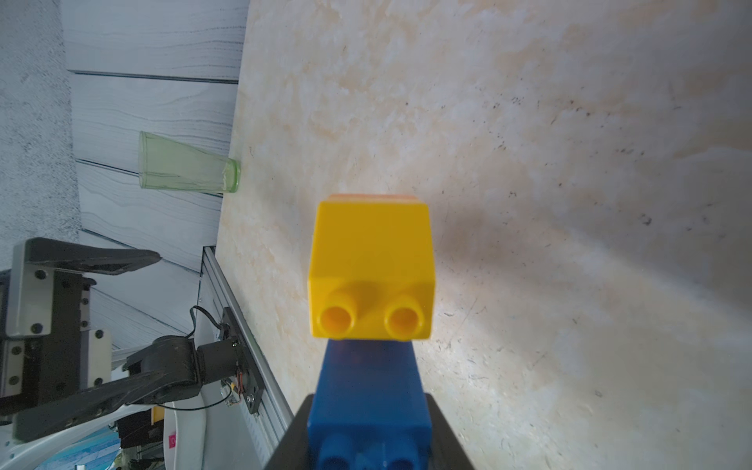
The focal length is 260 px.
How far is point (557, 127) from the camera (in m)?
0.144
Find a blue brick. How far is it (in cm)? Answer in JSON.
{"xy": [369, 420], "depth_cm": 6.9}
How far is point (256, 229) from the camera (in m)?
0.439
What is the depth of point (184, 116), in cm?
51.5
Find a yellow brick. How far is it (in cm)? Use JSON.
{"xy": [348, 302], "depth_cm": 6.5}
